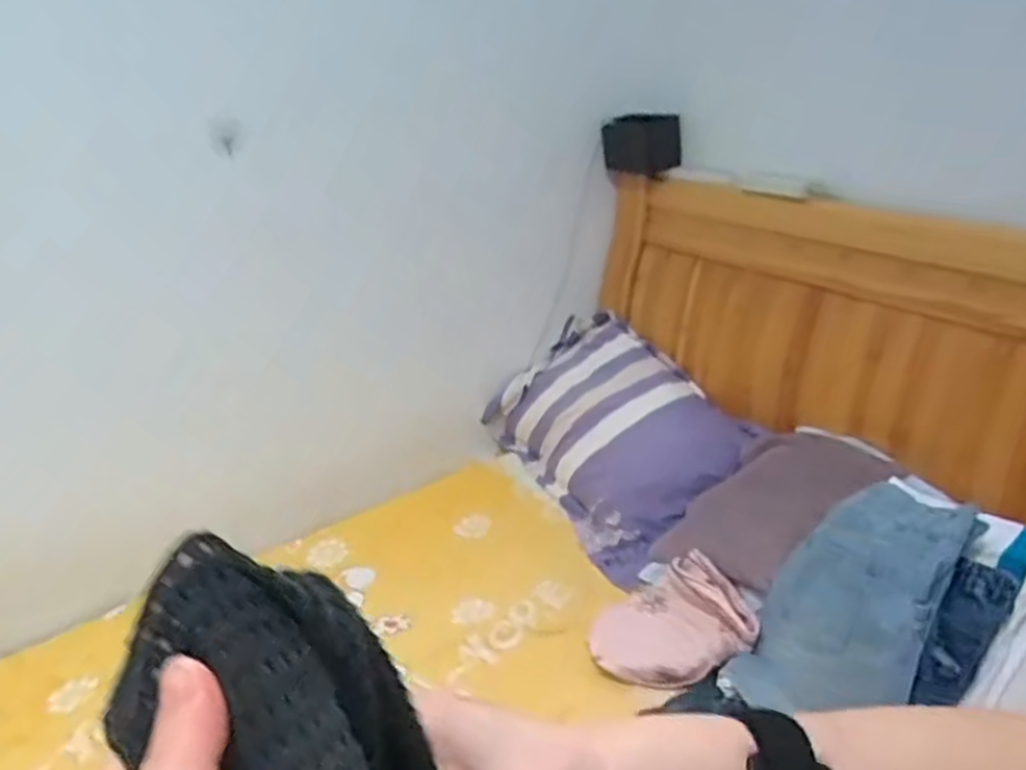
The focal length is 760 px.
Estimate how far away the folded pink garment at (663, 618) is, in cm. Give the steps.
Edge pixels: (612, 676), (736, 586)
Actual size ~ 24.6 cm
Apparent size = sqrt((736 - 612)**2 + (676 - 586)**2) = 153 px
Depth = focal length * actual size / apparent size = 760 * 24.6 / 153 = 122.2 cm
